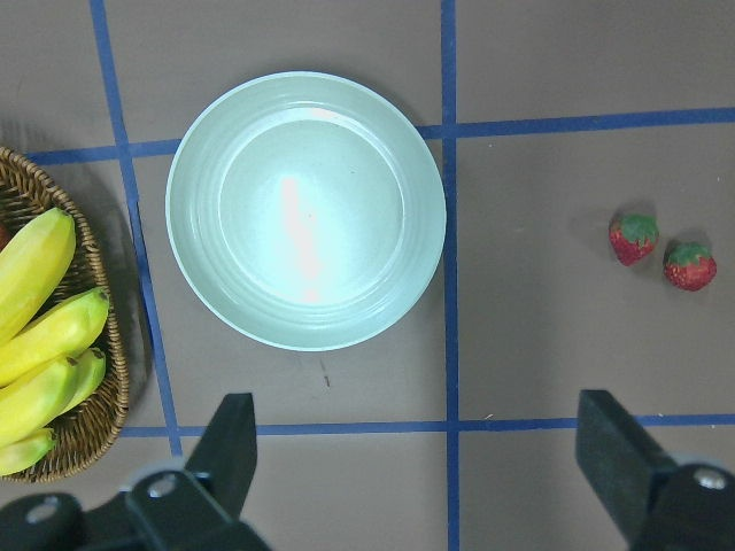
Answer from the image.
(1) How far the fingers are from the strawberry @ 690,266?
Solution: About 295 millimeters from the strawberry @ 690,266.
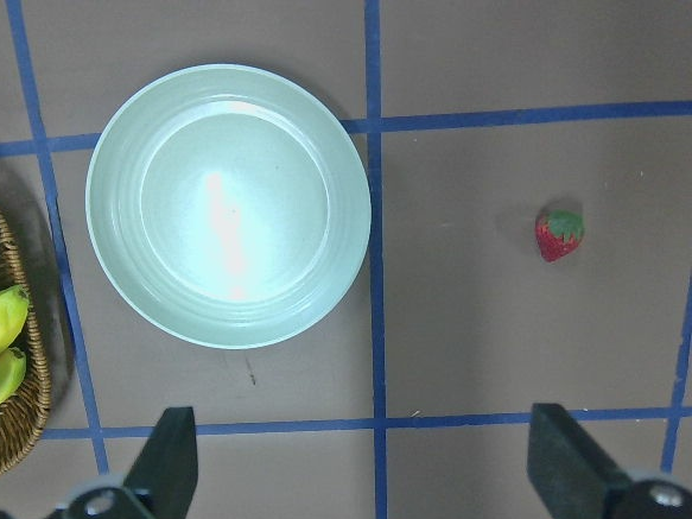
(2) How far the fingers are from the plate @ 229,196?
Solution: About 267 millimeters from the plate @ 229,196.
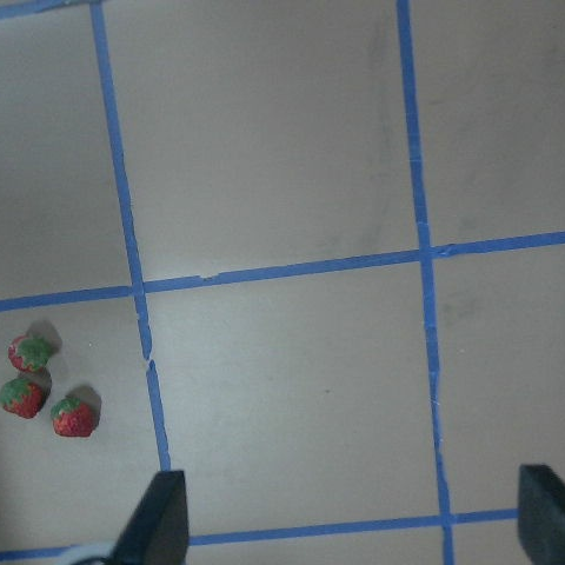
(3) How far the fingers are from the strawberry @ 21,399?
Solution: About 389 millimeters from the strawberry @ 21,399.
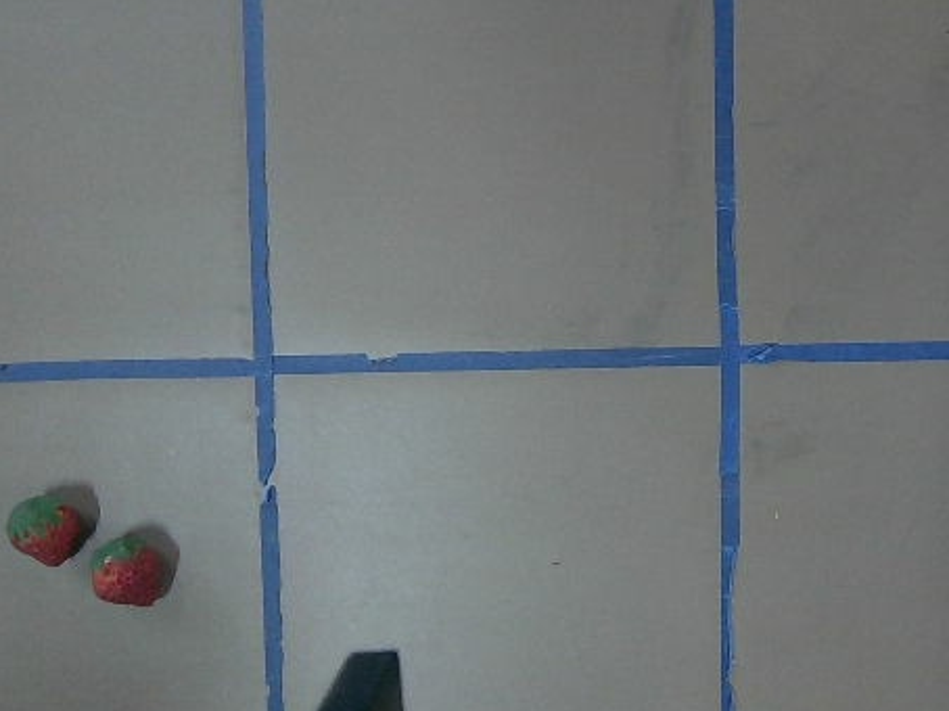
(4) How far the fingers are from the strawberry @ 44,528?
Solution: About 442 millimeters from the strawberry @ 44,528.
